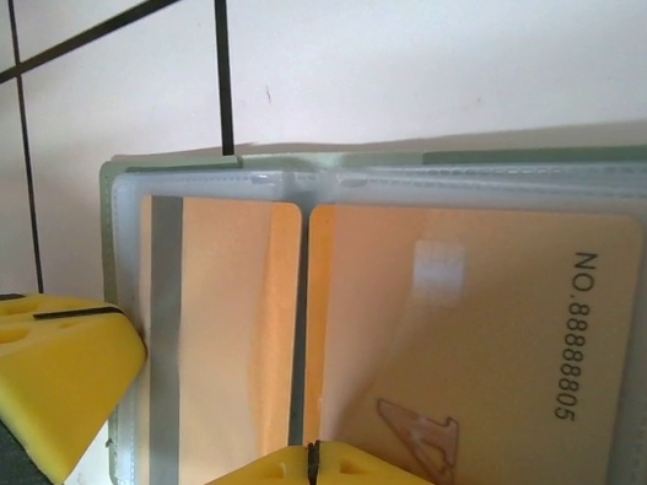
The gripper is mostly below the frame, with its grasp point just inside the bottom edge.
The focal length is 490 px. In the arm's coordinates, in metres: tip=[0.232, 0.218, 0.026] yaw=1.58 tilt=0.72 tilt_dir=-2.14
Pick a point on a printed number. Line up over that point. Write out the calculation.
Printed number: pixel (575, 324)
Going straight down, the gripper lands at: (357, 444)
Offset right in the image ~ 0.043 m
Offset up in the image ~ 0.032 m
Image right, in the arm's axes = (cos(yaw), sin(yaw)) = (cos(1.58), sin(1.58)) = (-0.009, 1.000)
Image up, in the arm's axes = (-sin(yaw), cos(yaw)) = (-1.000, -0.009)
Move = offset right * image right + offset up * image up = 0.043 * (-0.009, 1.000) + 0.032 * (-1.000, -0.009) = (-0.032, 0.043) m
Target = tip + move = (0.232, 0.218) + (-0.032, 0.043) = (0.200, 0.261) m
Length of the move = sqrt((-0.032)**2 + 0.043**2) = 0.054 m
Lined up to begin with (within 0.02 m)? 0.054 >= 0.02, so no
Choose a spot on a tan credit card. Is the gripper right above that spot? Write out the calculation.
Tan credit card: pixel (468, 343)
Going straight down, the gripper lands at: (357, 444)
Offset right in the image ~ 0.028 m
Offset up in the image ~ 0.027 m
Image right, in the arm's axes = (cos(yaw), sin(yaw)) = (cos(1.58), sin(1.58)) = (-0.009, 1.000)
Image up, in the arm's axes = (-sin(yaw), cos(yaw)) = (-1.000, -0.009)
Move = offset right * image right + offset up * image up = 0.028 * (-0.009, 1.000) + 0.027 * (-1.000, -0.009) = (-0.027, 0.028) m
Target = tip + move = (0.232, 0.218) + (-0.027, 0.028) = (0.205, 0.246) m
Length of the move = sqrt((-0.027)**2 + 0.028**2) = 0.039 m
Lined up (within 0.02 m)? 0.039 >= 0.02, so no
